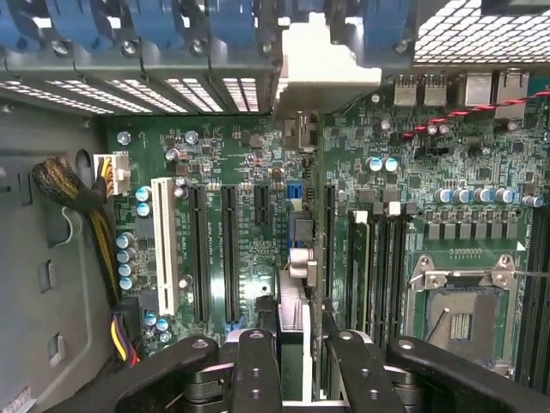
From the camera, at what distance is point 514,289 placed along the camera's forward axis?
229 millimetres

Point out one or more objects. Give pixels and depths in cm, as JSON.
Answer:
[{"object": "motherboard", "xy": [259, 172], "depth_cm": 21.4}, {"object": "gpu", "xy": [295, 302], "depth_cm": 13.3}]

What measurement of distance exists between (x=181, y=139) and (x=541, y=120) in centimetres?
23.0

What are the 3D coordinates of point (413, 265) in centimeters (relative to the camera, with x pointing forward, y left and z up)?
(22.6, -9.4, -3.7)

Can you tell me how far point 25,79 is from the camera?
0.11 metres

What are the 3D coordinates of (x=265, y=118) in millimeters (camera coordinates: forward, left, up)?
(210, 6, 57)

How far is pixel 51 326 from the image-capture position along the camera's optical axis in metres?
0.16

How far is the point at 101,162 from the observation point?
0.19 metres

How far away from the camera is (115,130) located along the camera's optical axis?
208mm

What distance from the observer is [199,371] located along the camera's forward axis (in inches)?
3.71

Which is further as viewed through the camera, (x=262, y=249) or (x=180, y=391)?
(x=262, y=249)

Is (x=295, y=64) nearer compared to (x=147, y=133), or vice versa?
(x=295, y=64)

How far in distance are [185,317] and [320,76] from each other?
0.19 m

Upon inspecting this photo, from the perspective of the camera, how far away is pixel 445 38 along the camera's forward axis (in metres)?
0.14

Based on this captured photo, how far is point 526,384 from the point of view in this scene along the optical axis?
239mm

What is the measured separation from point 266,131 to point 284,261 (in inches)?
3.31

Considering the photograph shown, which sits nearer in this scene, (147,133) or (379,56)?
(379,56)

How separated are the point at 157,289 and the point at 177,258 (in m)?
0.03
